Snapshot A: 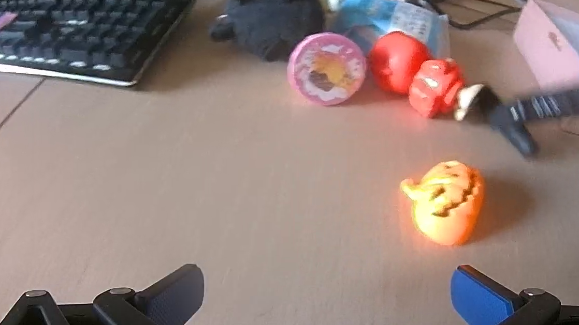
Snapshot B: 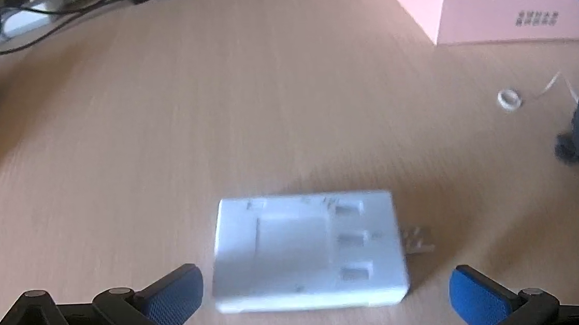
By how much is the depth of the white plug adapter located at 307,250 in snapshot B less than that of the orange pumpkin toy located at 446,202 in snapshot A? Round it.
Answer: 6 centimeters
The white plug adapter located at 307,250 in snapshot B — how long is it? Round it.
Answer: 8 centimeters
